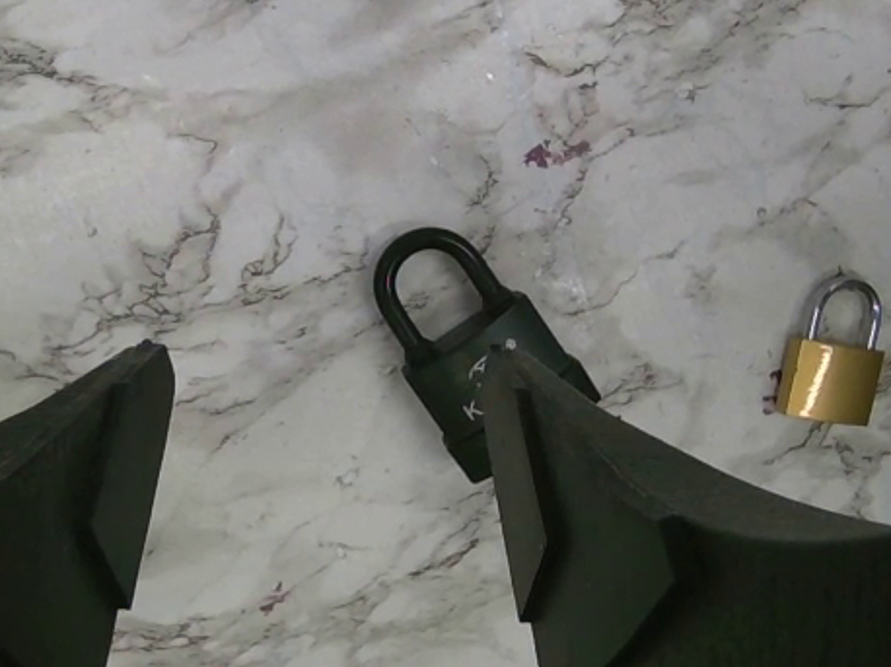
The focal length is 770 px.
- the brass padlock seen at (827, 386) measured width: 3.5 cm
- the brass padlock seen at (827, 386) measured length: 5.7 cm
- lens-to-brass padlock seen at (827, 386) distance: 29.2 cm
